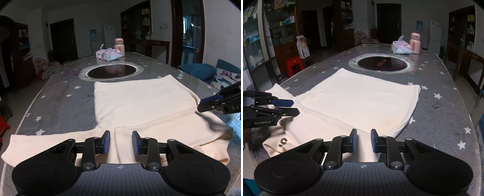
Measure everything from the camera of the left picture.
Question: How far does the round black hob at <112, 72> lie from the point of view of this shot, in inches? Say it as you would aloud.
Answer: Twenty inches

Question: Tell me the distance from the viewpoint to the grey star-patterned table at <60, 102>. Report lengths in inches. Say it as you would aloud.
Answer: Twelve inches

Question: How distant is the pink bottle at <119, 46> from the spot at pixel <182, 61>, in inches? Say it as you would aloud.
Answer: One hundred three inches

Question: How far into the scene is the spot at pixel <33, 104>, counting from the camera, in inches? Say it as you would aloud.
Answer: Twelve inches

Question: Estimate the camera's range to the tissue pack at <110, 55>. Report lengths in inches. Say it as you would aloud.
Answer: Twenty-seven inches

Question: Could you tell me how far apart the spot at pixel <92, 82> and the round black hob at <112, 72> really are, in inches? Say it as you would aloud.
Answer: Five inches

